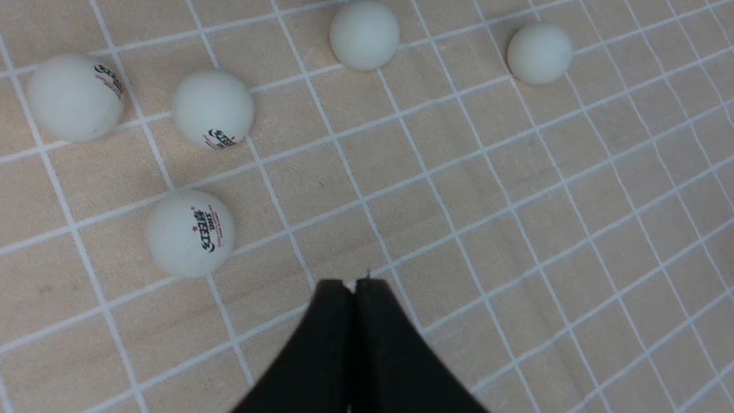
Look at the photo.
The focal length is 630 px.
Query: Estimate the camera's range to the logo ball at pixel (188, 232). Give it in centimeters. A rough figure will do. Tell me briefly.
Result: The range from the camera to the logo ball at pixel (188, 232) is 27 centimeters.
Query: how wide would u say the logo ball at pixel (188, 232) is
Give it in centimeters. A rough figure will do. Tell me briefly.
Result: The physical width of the logo ball at pixel (188, 232) comes out to 4 centimeters.
